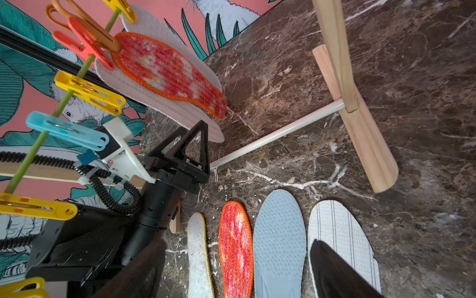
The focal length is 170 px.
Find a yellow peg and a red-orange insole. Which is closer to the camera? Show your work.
Yellow peg: at (108, 100), depth ≈ 17.8 cm
Red-orange insole: at (235, 240), depth ≈ 29.8 cm
Comparison: 17.8 < 29.8
Answer: yellow peg
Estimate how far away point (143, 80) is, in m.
0.219
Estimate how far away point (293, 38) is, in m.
0.326
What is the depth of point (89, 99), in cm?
17.6
